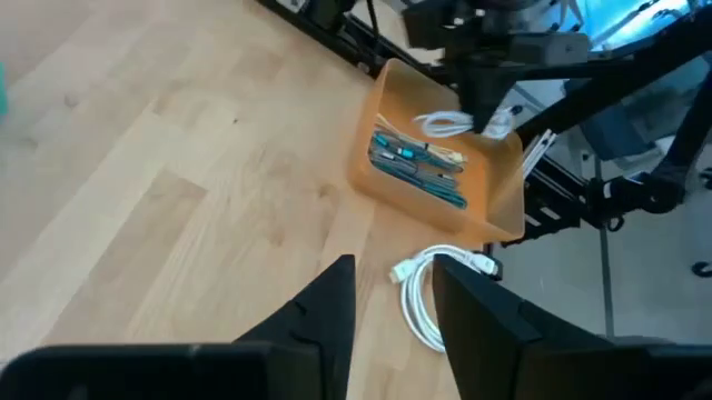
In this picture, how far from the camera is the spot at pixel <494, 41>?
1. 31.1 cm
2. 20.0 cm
1.
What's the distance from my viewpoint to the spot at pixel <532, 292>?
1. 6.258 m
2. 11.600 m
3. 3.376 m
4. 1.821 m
4.
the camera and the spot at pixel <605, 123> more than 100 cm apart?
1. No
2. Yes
2.
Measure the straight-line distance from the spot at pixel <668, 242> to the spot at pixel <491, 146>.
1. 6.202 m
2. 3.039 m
2.
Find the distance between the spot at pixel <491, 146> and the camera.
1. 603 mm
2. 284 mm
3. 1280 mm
1.
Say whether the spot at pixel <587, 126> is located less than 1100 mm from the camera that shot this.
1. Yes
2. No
2.
